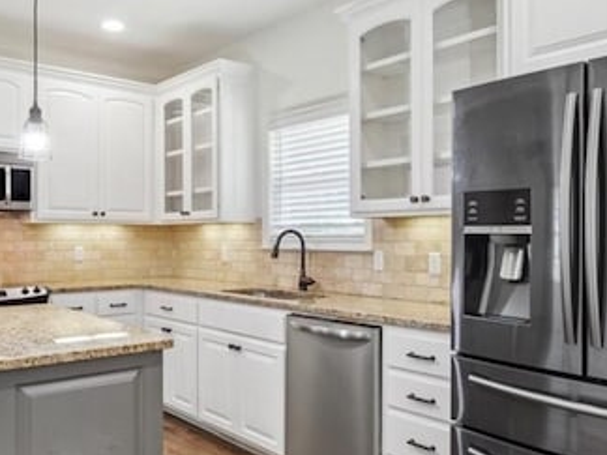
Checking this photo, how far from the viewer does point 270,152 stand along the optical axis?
13.9 feet

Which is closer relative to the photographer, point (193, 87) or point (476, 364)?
point (476, 364)

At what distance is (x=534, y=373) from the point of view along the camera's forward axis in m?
1.94

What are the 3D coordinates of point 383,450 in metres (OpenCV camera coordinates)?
(0.35, 1.00, 2.73)

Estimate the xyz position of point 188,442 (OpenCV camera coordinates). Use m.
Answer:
(-0.72, 1.35, 3.73)

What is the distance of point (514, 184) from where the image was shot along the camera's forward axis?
2.03 metres

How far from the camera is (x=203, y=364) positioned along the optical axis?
3.78 meters

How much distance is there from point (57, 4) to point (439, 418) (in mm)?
3316

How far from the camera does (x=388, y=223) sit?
11.4ft

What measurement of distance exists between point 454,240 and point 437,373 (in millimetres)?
620

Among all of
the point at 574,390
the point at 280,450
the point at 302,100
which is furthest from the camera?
the point at 302,100

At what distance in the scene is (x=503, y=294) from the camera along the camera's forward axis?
2119 millimetres

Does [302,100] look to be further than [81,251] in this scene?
No

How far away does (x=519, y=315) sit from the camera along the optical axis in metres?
2.06

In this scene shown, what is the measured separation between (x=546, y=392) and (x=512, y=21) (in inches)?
54.4

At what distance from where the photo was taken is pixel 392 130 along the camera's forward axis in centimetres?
324

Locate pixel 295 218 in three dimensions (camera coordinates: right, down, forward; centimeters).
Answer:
(-6, -6, 408)

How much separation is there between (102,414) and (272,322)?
57.1 inches

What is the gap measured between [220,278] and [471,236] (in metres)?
2.84

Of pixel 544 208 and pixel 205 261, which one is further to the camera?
pixel 205 261

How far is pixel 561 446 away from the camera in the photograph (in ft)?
6.12

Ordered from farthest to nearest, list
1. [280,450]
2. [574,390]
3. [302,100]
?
[302,100] > [280,450] > [574,390]

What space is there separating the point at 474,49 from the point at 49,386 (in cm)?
227
